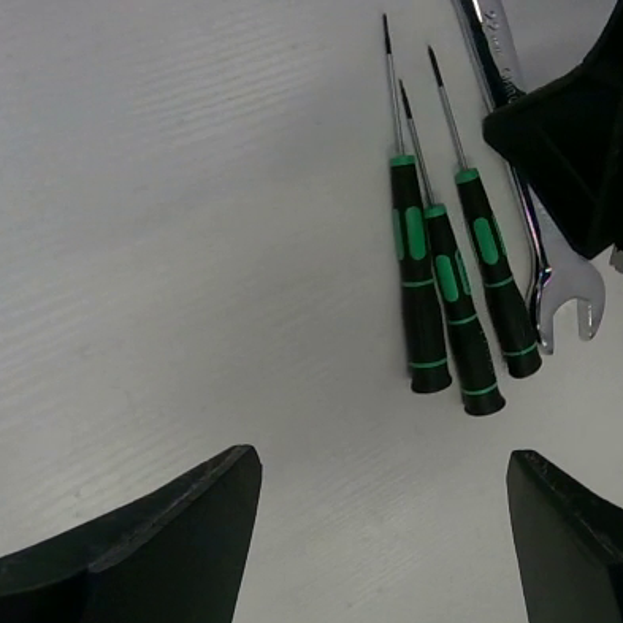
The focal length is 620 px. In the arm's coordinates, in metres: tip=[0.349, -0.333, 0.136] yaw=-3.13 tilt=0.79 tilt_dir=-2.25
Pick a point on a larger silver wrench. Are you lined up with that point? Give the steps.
Larger silver wrench: pixel (565, 278)
Going straight down, the gripper lands at: (241, 364)
Offset right in the picture ~ 0.160 m
Offset up in the picture ~ 0.023 m
Picture right, in the arm's axes = (cos(yaw), sin(yaw)) = (cos(-3.13), sin(-3.13)) = (-1.000, -0.012)
Picture up, in the arm's axes = (-sin(yaw), cos(yaw)) = (0.012, -1.000)
Move = offset right * picture right + offset up * picture up = 0.160 * (-1.000, -0.012) + 0.023 * (0.012, -1.000) = (-0.160, -0.025) m
New position = tip + move = (0.349, -0.333) + (-0.160, -0.025) = (0.189, -0.358) m
Distance to move = sqrt((-0.160)**2 + (-0.025)**2) = 0.162 m
Lined up (within 0.02 m)? 0.162 >= 0.02, so no
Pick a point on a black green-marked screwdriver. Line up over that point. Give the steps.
Black green-marked screwdriver: pixel (509, 313)
Going straight down, the gripper lands at: (241, 364)
Offset right in the picture ~ 0.118 m
Offset up in the picture ~ 0.012 m
Picture right, in the arm's axes = (cos(yaw), sin(yaw)) = (cos(-3.13), sin(-3.13)) = (-1.000, -0.012)
Picture up, in the arm's axes = (-sin(yaw), cos(yaw)) = (0.012, -1.000)
Move = offset right * picture right + offset up * picture up = 0.118 * (-1.000, -0.012) + 0.012 * (0.012, -1.000) = (-0.118, -0.013) m
New position = tip + move = (0.349, -0.333) + (-0.118, -0.013) = (0.231, -0.346) m
Distance to move = sqrt((-0.118)**2 + (-0.013)**2) = 0.119 m
Already lined up (within 0.02 m)? 0.119 >= 0.02, so no
